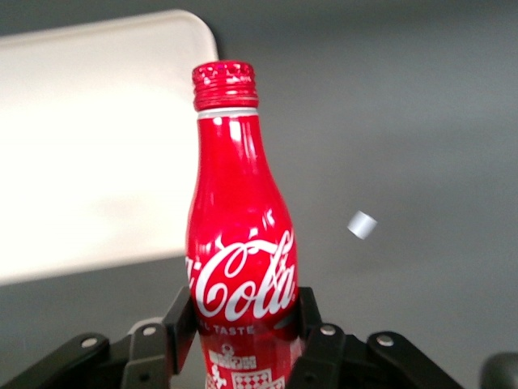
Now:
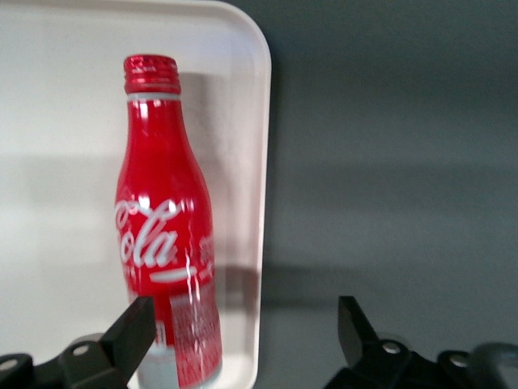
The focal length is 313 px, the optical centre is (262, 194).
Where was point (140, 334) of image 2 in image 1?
on the gripper
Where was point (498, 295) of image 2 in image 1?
[384, 151]
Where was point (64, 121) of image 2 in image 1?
[109, 97]
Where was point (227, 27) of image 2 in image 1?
[187, 24]
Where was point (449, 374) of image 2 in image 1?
on the gripper
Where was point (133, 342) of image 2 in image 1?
on the gripper
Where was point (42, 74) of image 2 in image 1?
[93, 73]
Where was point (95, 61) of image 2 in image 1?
[119, 59]
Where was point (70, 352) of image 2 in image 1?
on the gripper
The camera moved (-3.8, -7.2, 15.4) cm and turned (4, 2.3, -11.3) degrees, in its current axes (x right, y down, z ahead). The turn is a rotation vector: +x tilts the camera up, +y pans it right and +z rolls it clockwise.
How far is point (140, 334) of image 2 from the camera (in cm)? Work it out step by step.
In image 1: it moves with the camera, so can't triangulate
Depth: about 12.4 cm
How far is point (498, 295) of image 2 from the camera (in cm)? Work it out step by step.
In image 1: (384, 151)
Lens distortion: small
With the camera's turn undone = (384, 151) rotated by (-4, -2.3, 11.3) degrees = (373, 196)
Shift in x = 373 - 498 = -125 px
Pixels from centre = 373 - 262 = 111 px
Depth = (focal length * move right - pixels from centre * move ahead) / shift = (313 * (-3.8) - 111 * 15.4) / (-125) = (-1189.4 - 1709.4) / (-125) = -2898.8 / (-125) = 23.2 cm
